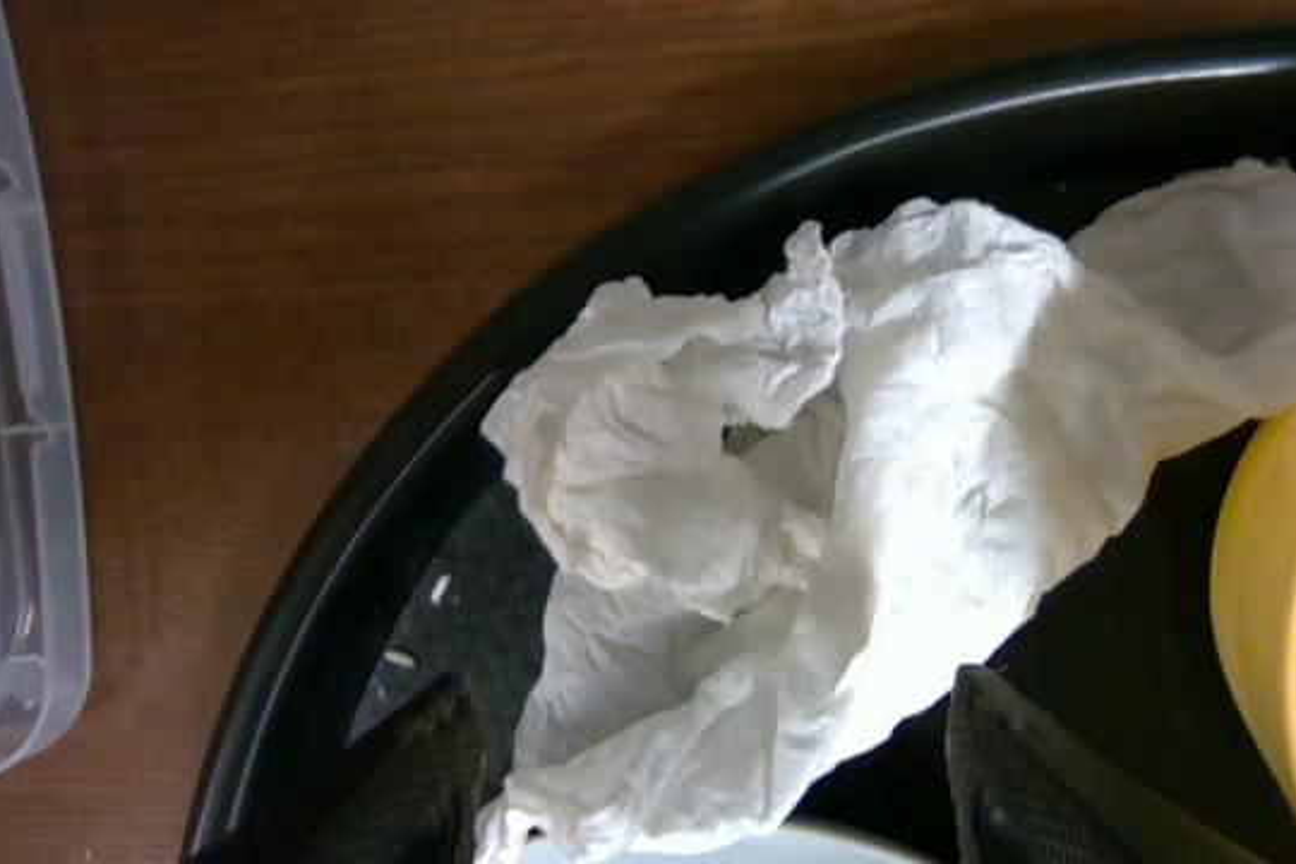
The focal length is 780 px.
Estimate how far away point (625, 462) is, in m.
0.118
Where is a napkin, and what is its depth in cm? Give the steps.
Position in the image: (889, 505)
Edge pixels: (748, 296), (1022, 624)
Size in pixels = √((1022 − 748)² + (624 − 296)²) = 427 px
Real size ≈ 6.4 cm
Depth = focal length × real size ÷ size in pixels = 780 × 6.4 ÷ 427 = 11.7 cm
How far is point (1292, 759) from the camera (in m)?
0.090
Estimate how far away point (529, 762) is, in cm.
12.7
